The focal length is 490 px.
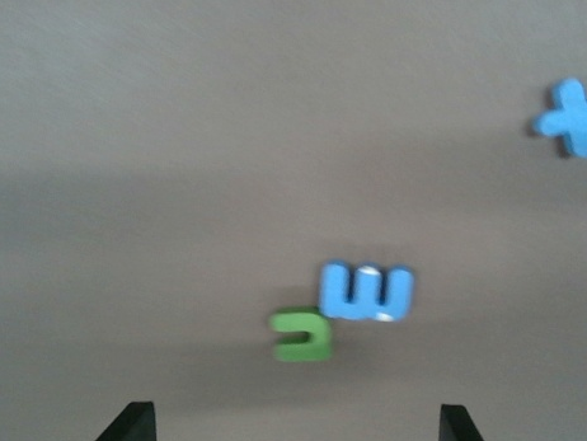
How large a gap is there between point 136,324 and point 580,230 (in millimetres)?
196

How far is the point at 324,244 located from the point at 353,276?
19 mm

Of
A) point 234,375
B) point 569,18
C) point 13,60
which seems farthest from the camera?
point 234,375

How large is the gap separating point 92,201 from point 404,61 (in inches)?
5.47

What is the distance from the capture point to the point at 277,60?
193 mm

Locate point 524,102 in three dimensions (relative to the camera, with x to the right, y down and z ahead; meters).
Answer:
(0.090, -0.046, 0.188)

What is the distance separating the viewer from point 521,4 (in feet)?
0.593

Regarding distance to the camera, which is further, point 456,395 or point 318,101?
point 456,395

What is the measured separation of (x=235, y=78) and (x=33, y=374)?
0.165m

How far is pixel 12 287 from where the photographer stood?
22.4cm

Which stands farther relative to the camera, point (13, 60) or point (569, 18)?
point (13, 60)

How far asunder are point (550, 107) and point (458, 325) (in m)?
0.098

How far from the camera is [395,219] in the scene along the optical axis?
0.203 m

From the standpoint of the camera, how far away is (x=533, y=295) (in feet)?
0.674

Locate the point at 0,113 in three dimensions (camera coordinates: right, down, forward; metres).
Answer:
(-0.117, -0.042, 0.206)

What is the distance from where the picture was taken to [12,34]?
0.199 m

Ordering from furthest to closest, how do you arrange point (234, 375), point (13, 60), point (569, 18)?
point (234, 375), point (13, 60), point (569, 18)

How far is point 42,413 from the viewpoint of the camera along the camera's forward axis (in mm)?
239

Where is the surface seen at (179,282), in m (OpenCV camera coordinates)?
(-0.049, 0.027, 0.217)

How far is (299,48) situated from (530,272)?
13.3cm

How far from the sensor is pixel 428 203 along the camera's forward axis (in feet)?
0.658

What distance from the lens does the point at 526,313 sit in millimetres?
208
